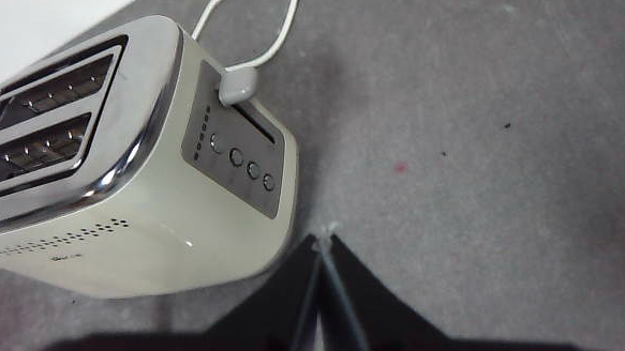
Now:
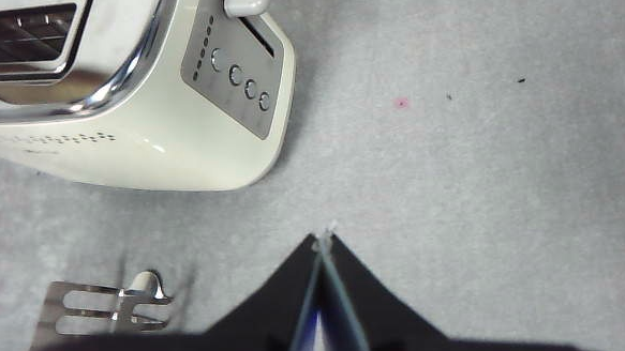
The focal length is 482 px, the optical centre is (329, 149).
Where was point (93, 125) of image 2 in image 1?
[106, 211]
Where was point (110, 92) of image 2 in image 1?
[117, 175]
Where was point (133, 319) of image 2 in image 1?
out of view
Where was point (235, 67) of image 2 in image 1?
[235, 150]
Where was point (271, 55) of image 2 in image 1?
[271, 141]
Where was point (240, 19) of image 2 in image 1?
[236, 109]
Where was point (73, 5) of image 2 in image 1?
[89, 114]
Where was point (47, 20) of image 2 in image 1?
[71, 137]
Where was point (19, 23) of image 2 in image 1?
[48, 144]
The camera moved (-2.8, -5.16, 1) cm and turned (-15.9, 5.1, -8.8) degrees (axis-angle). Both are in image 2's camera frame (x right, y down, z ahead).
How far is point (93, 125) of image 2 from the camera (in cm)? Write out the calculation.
Match in image 1: (106, 211)
Lens distortion: small
Without the rotation = (106, 211) rotated by (15.9, -5.1, 8.8) degrees = (51, 36)
Disparity in y = 36 - 125 = -89 px
Pixels from centre = 36 - 149 = -113 px
Depth = (focal length · move down - pixels from centre · move ahead) / disparity = (482 · (-5.16) - (-113) · 1) / (-89) = (-2487.12 - (-113)) / (-89) = -2374.12 / (-89) = 26.7 cm
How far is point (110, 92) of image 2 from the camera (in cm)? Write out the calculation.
Match in image 1: (117, 175)
Lens distortion: small
Without the rotation = (117, 175) rotated by (15.9, -5.1, 8.8) degrees = (64, -2)
Disparity in y = -2 - 92 = -94 px
Pixels from centre = -2 - 149 = -151 px
Depth = (focal length · move down - pixels from centre · move ahead) / disparity = (482 · (-5.16) - (-151) · 1) / (-94) = (-2487.12 - (-151)) / (-94) = -2336.12 / (-94) = 24.9 cm
